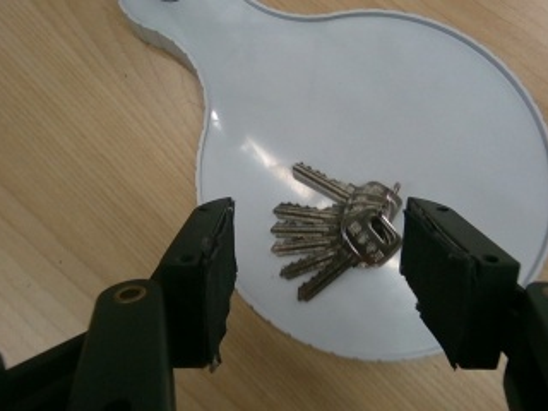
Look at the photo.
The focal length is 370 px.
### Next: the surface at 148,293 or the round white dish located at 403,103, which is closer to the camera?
Going with the surface at 148,293.

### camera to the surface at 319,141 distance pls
About 18.2 cm.

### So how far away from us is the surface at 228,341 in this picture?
About 17.3 cm from the camera.

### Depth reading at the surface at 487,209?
That's 17.2 cm.

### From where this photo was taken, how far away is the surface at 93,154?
About 19.3 cm.

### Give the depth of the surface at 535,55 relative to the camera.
19.1 cm or so.

